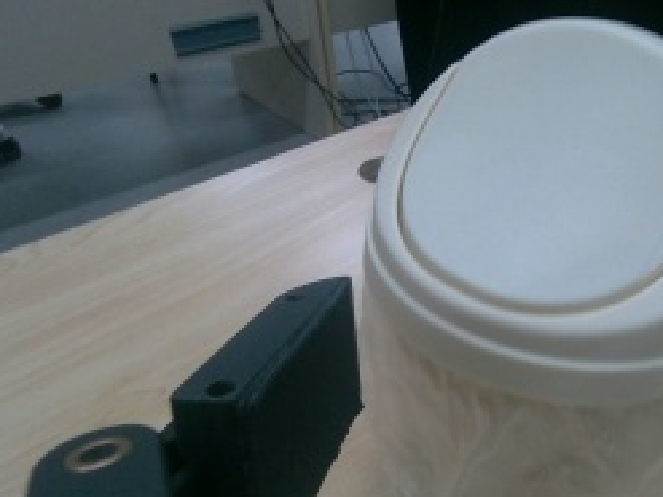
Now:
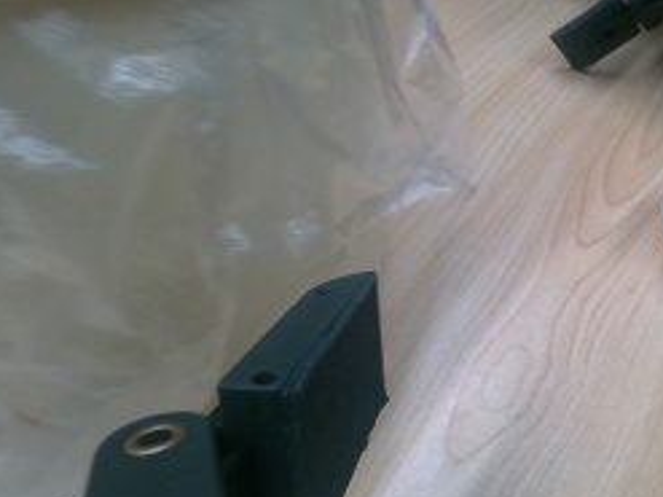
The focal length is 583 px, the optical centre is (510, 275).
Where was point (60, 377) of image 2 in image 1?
out of view
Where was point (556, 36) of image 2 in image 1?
out of view
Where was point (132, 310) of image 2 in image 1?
out of view
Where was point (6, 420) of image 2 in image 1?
out of view
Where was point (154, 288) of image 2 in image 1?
out of view
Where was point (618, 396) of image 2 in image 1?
out of view
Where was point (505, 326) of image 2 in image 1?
out of view
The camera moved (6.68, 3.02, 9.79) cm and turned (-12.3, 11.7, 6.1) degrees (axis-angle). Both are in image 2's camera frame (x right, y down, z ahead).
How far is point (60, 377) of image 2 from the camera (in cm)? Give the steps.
Match in image 1: out of view, so can't triangulate
Estimated depth ≈ 11.3 cm
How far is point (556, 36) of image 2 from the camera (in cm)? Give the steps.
Match in image 1: out of view, so can't triangulate
Estimated depth ≈ 28.8 cm
